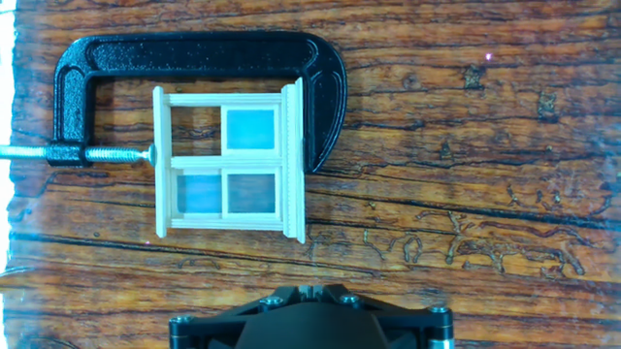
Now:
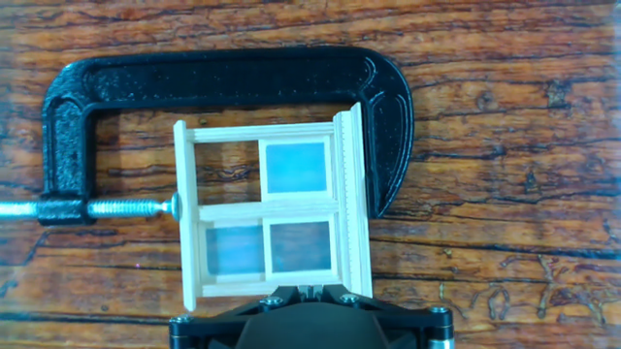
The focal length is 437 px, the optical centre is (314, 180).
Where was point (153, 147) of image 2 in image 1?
[139, 109]
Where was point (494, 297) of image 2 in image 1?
[409, 243]
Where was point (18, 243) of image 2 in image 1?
[33, 180]
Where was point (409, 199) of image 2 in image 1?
[344, 160]
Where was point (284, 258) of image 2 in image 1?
[239, 202]
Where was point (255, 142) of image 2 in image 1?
[219, 107]
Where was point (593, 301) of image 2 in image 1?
[495, 253]
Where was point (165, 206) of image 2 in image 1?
[144, 155]
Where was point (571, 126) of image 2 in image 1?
[484, 105]
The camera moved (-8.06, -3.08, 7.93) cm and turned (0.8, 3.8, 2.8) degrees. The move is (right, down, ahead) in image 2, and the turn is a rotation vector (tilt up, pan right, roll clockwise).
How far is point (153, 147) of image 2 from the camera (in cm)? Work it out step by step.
Same point in image 1: (139, 109)
Lens distortion: small
Corrected for the turn = (139, 109) rotated by (-0.8, -3.8, -2.8) degrees = (102, 123)
Disparity in x = 102 - 153 = -51 px
Pixels from centre = 102 - 314 = -212 px
Depth = (focal length · move right - pixels from centre · move ahead) / disparity = (437 · (-8.06) - (-212) · 7.93) / (-51) = (-3522.22 - (-1681.16)) / (-51) = -1841.06 / (-51) = 36.1 cm
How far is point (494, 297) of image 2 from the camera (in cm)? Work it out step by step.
Same point in image 1: (409, 243)
Lens distortion: small
Corrected for the turn = (409, 243) rotated by (-0.8, -3.8, -2.8) degrees = (382, 244)
Disparity in x = 382 - 494 = -112 px
Pixels from centre = 382 - 314 = 68 px
Depth = (focal length · move right - pixels from centre · move ahead) / disparity = (437 · (-8.06) - 68 · 7.93) / (-112) = (-3522.22 - 539.24) / (-112) = -4061.46 / (-112) = 36.3 cm
